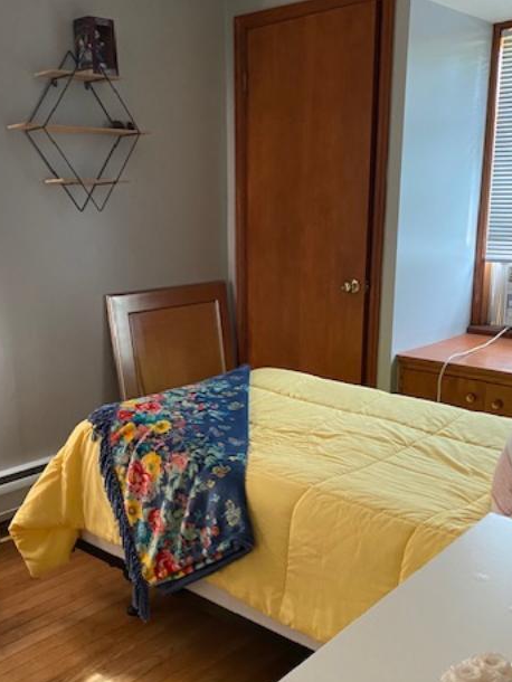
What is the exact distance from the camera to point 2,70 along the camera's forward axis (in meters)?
3.01

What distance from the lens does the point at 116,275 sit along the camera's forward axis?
358cm

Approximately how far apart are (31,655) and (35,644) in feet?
0.21

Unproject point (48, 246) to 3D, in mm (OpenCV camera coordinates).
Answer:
(-931, -422, 3260)

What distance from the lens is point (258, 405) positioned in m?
2.71

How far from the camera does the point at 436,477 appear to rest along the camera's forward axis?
2.00m

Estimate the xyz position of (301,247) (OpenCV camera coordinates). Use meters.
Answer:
(0.24, -0.48, 3.83)

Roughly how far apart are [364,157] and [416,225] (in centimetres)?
41

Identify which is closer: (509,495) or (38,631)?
(509,495)

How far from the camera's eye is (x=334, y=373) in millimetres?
3775

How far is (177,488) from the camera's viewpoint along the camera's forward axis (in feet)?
7.05

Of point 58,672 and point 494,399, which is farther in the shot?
point 494,399

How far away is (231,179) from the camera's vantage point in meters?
4.12

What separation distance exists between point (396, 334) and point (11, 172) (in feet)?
6.26

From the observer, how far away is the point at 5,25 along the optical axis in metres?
3.00

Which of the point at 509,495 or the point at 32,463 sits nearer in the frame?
the point at 509,495

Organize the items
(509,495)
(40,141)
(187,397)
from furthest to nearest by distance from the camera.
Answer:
(40,141) → (187,397) → (509,495)

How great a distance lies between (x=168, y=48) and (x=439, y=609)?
130 inches

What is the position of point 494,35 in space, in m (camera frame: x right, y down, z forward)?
(1.20, -1.53, 3.78)

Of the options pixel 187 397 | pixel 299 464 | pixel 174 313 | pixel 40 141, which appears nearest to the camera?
pixel 299 464

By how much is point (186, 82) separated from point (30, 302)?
4.77ft

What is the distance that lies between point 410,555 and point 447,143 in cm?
253

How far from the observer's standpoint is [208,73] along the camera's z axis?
3939mm
